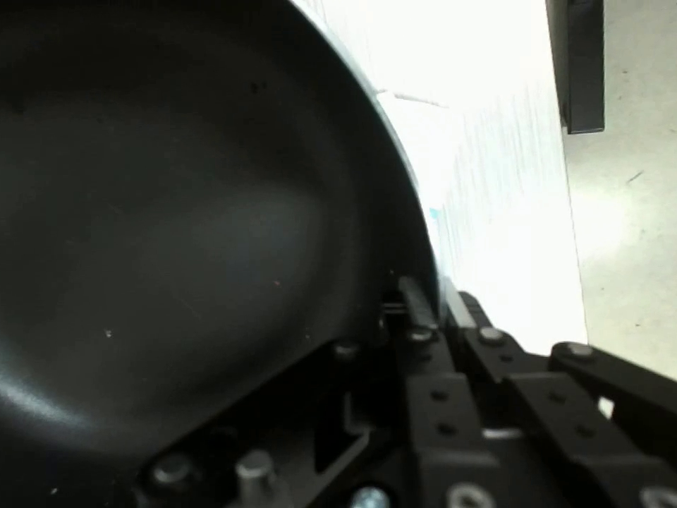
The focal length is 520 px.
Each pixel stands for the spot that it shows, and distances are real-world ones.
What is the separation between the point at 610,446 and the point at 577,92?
1.222 meters

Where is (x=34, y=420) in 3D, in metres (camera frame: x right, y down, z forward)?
(-0.121, 0.067, 0.204)

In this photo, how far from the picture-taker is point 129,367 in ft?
0.714

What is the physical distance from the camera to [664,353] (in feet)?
4.197

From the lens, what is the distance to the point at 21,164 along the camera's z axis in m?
0.193

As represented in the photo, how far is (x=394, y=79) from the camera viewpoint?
34.7 centimetres

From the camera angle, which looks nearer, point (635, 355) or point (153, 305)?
point (153, 305)

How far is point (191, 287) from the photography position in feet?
0.709

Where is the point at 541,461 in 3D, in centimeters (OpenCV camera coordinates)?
(3.6, 3.6, 9.1)

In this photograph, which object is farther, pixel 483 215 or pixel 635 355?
pixel 635 355

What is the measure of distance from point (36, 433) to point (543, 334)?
310 millimetres

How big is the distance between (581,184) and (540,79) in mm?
989

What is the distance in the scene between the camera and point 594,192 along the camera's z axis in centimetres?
122.2

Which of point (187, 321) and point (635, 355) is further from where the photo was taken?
point (635, 355)

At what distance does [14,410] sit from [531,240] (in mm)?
310

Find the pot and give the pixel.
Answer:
(144, 211)

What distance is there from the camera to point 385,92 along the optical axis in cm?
34.9

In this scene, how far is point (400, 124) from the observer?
1.156 feet
